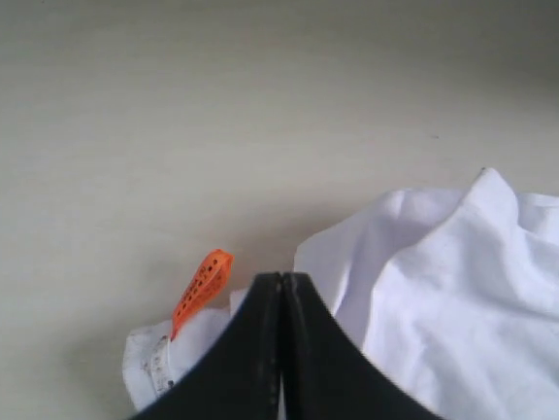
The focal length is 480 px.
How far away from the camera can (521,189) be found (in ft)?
0.95

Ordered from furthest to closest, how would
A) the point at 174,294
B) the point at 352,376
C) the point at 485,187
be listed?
the point at 174,294, the point at 485,187, the point at 352,376

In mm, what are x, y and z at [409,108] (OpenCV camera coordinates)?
(86, -67, 315)

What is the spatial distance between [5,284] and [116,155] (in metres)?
0.11

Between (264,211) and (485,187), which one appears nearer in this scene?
(485,187)

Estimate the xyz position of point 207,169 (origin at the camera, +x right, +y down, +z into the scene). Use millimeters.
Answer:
(-50, -28, 328)

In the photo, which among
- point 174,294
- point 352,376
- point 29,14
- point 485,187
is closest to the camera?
point 352,376

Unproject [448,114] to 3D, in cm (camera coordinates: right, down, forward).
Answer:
(11.0, -6.2, 30.9)

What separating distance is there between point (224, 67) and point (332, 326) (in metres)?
0.29

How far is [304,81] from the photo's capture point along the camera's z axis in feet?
1.09

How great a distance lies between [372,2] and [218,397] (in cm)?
33.4

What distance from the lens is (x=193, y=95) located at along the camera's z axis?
346 millimetres

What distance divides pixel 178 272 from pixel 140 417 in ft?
0.83

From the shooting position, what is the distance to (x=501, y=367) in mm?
243

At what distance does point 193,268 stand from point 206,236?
0.02 meters

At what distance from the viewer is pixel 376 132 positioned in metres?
0.31

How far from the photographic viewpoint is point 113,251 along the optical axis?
0.32 m

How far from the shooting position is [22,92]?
374 mm

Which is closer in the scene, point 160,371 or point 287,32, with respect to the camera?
point 160,371

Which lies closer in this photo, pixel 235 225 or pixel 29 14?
pixel 235 225

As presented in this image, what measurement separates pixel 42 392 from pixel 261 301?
0.27 m

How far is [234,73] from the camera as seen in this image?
0.35 m

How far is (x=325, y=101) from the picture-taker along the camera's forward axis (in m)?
0.33
